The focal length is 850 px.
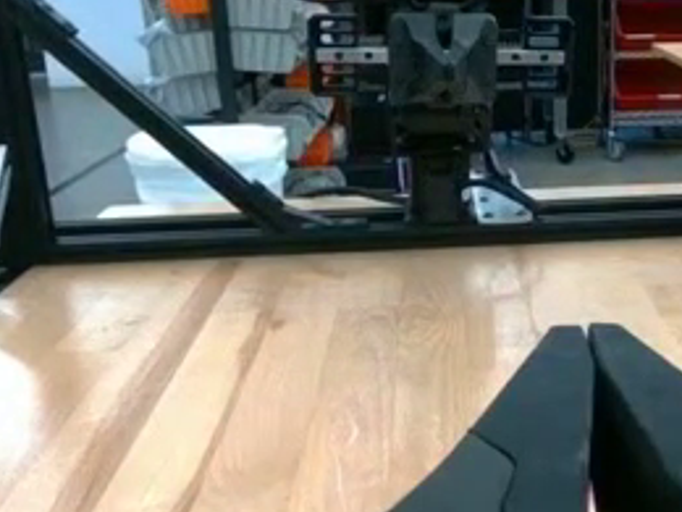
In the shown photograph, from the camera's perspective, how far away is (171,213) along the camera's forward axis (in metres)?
0.848

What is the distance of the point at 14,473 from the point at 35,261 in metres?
0.347

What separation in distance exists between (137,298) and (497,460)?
65.7 cm

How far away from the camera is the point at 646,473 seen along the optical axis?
2.84 inches

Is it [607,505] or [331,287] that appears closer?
[607,505]

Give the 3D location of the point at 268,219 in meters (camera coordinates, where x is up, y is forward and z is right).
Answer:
(0.033, 0.766, -0.059)

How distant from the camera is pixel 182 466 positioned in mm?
465

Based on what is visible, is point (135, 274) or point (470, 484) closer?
point (470, 484)

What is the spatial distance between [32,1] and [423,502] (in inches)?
29.26

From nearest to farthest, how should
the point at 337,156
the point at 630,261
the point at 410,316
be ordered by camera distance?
the point at 410,316 → the point at 630,261 → the point at 337,156

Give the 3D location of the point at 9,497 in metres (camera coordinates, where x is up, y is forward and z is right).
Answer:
(-0.117, 0.456, -0.158)

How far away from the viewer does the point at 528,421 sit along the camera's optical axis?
7.5 centimetres

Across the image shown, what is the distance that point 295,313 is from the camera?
2.118 ft

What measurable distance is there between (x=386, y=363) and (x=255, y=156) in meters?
1.927

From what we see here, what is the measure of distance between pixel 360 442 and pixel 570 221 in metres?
0.360

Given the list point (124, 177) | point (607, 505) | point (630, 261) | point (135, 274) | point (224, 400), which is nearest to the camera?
point (607, 505)

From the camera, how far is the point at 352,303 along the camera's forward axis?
652mm

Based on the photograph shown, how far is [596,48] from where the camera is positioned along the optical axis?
4.177 m

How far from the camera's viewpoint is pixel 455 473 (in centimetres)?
6.7

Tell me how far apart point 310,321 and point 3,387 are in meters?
0.195

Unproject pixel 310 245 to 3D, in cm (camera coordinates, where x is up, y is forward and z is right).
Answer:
(1.0, 76.6, -2.3)

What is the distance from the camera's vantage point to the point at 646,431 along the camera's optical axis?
7.2cm
